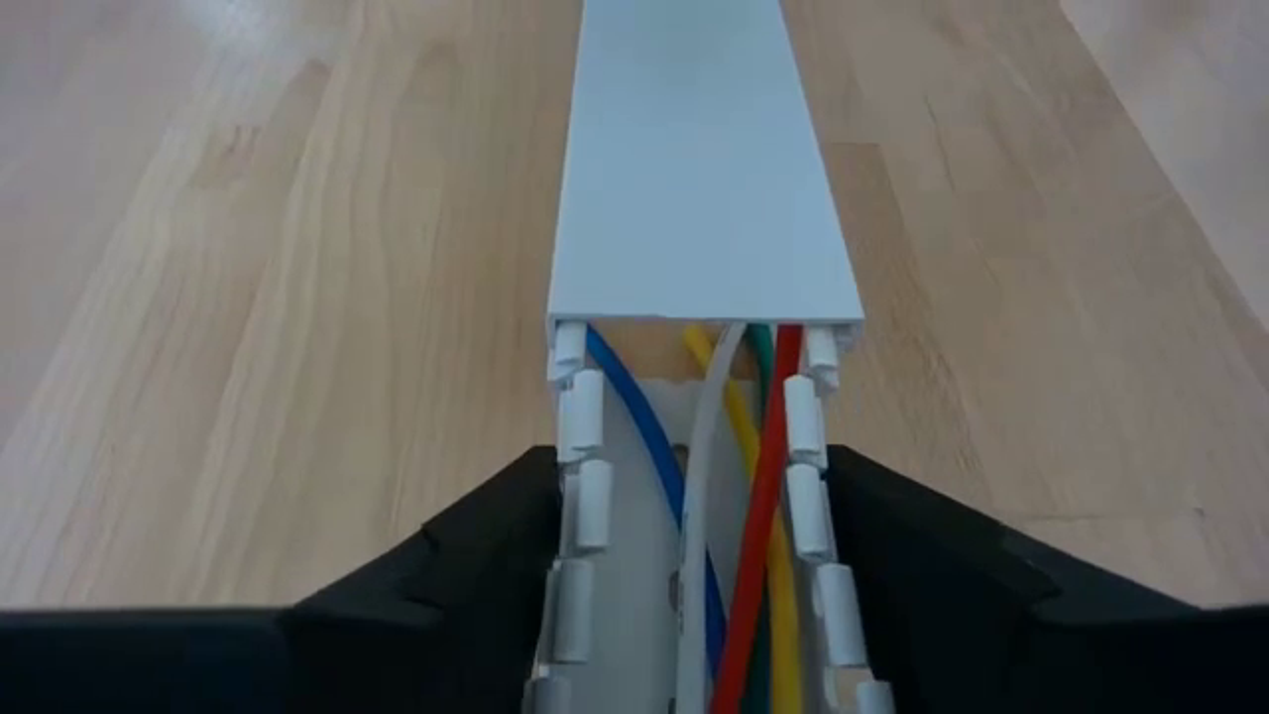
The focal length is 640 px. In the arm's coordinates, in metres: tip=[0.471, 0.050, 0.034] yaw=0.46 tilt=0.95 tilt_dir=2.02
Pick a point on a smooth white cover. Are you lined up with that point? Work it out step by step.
Smooth white cover: at (696, 181)
Spot straight below the gripper: (688, 520)
Error right in the picture ~ 0.001 m
Error up in the picture ~ 0.052 m
Picture right, in the arm's axes = (cos(yaw), sin(yaw)) = (cos(0.46), sin(0.46)) = (0.896, 0.444)
Picture up, in the arm's axes = (-sin(yaw), cos(yaw)) = (-0.444, 0.896)
Move = error right * picture right + error up * picture up = 0.001 * (0.896, 0.444) + 0.052 * (-0.444, 0.896) = (-0.022, 0.047) m
Goal = tip + move = (0.471, 0.050) + (-0.022, 0.047) = (0.449, 0.097) m
Distance to move = sqrt((-0.022)**2 + 0.047**2) = 0.052 m
Lined up (within 0.02 m)? 0.052 >= 0.02, so no
